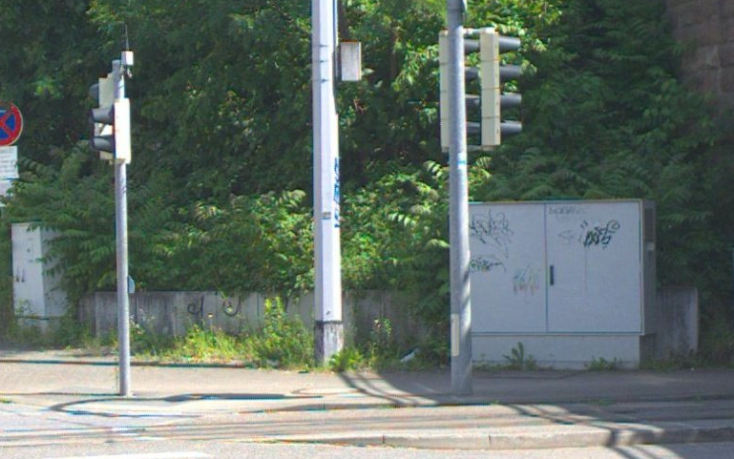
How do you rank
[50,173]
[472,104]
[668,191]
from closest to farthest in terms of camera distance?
[472,104]
[668,191]
[50,173]

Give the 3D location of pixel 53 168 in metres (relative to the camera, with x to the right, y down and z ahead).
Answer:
(-4.03, -0.78, 41.95)

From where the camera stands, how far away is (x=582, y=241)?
113ft

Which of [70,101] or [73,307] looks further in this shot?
[70,101]

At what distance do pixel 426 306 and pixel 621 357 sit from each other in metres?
2.44

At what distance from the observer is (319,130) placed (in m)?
37.9

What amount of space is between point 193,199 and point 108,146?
1.75 metres

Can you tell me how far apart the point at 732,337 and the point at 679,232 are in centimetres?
140

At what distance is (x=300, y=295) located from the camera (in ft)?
118

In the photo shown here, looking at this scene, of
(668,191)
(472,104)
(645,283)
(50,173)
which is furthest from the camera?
(50,173)

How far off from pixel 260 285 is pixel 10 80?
21.3 ft

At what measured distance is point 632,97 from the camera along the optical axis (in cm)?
3711

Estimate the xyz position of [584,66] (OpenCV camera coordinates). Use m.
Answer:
(2.45, -1.83, 37.24)

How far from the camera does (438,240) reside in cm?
3590

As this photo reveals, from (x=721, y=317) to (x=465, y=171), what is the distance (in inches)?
164

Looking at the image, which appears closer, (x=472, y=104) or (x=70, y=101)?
(x=472, y=104)

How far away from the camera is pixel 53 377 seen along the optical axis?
3352cm

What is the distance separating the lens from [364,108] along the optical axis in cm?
3449

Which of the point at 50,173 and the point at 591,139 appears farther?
the point at 50,173

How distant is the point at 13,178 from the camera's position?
4143 centimetres

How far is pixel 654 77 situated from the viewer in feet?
126

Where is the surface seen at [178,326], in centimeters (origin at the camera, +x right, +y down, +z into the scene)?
(-212, 108, 3667)

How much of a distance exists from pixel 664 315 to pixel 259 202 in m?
5.41
